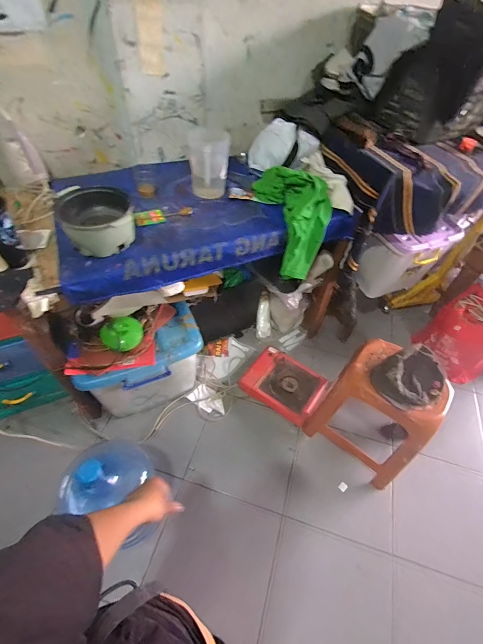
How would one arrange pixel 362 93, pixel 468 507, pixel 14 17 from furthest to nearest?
pixel 468 507 → pixel 362 93 → pixel 14 17

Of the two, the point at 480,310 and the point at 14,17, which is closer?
the point at 14,17

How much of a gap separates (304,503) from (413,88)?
1563 millimetres

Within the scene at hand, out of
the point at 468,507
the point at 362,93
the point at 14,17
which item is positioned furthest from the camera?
the point at 468,507

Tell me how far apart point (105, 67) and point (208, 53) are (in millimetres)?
356

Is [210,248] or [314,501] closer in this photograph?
[210,248]

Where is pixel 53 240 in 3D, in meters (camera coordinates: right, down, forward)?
(-0.548, -0.237, 0.913)

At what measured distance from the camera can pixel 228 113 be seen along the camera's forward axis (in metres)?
1.275

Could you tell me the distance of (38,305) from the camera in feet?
2.691

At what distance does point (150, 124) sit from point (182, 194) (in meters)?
0.308

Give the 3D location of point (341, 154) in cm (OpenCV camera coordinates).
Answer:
(37.2, -62.3, 116.6)

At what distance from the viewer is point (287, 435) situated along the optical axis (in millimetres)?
1358

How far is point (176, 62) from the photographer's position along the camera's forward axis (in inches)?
41.78

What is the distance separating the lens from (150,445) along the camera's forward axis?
4.282 ft

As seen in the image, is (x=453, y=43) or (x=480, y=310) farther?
(x=480, y=310)

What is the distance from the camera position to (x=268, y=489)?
1258 mm

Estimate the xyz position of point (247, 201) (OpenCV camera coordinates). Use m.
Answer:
(0.022, -0.441, 1.148)

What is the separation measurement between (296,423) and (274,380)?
0.214m

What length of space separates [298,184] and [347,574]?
1380 millimetres

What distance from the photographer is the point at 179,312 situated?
4.150 feet

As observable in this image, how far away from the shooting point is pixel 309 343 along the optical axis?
1705 mm

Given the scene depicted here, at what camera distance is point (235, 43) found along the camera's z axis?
3.706ft

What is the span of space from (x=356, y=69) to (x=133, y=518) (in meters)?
1.502
